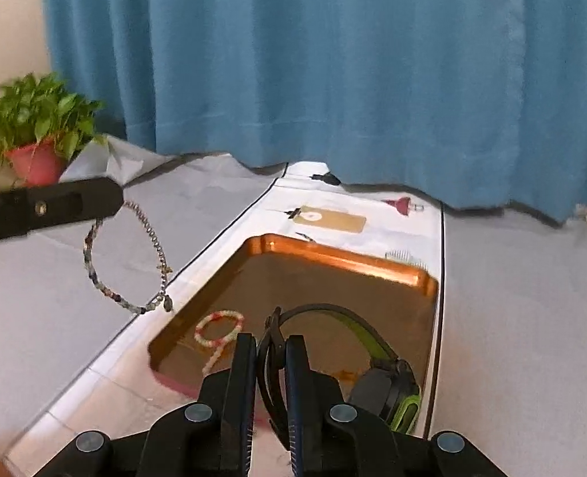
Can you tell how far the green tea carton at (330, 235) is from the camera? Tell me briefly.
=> There isn't a green tea carton in this view.
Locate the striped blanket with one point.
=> I can't see the striped blanket here.
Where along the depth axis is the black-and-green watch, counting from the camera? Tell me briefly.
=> The depth is 123mm.
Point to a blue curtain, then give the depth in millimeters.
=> (324, 24), 544mm
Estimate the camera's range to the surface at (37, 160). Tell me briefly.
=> The camera is 613mm from the surface at (37, 160).
